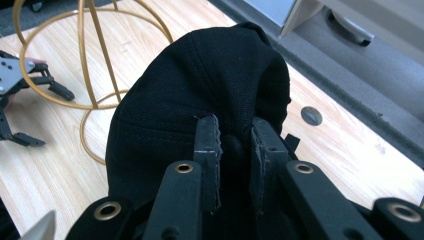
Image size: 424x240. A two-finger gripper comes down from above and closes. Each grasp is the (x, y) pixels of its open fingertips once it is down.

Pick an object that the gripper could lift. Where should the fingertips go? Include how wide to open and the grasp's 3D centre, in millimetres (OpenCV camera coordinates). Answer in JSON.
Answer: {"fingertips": [[77, 82], [94, 67]], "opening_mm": 26, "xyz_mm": [-137, -49, 236]}

